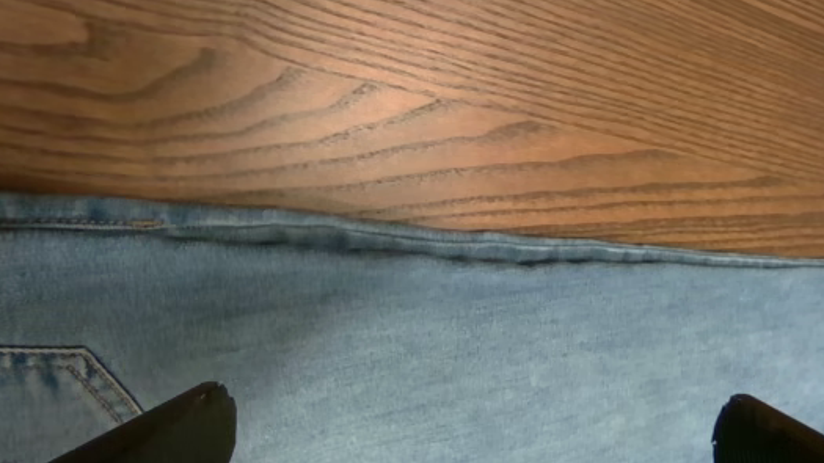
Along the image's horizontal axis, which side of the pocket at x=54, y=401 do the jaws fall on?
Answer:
right
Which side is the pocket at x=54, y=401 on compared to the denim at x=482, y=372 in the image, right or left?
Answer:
left
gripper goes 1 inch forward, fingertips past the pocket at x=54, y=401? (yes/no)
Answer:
no
